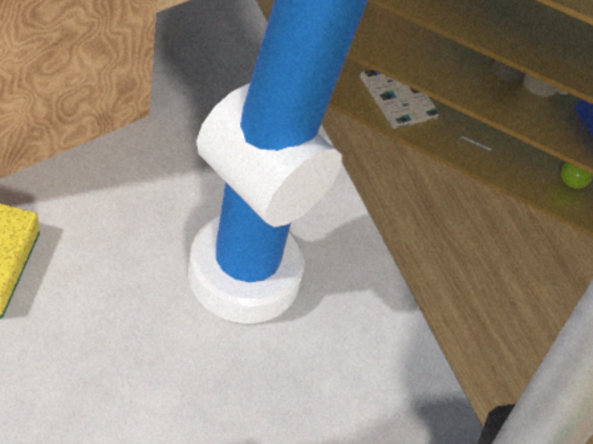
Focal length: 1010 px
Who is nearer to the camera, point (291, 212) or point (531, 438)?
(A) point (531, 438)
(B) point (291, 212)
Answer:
(A)
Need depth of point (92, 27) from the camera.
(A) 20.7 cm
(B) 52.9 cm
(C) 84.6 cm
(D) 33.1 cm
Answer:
(C)
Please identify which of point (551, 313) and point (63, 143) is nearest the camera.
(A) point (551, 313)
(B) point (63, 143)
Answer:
(B)
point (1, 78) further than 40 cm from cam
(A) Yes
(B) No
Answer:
(A)
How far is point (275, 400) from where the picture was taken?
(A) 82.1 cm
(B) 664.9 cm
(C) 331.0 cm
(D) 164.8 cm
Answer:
(A)
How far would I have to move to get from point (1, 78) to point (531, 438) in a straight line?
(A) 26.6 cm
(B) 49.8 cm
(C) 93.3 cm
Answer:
(B)
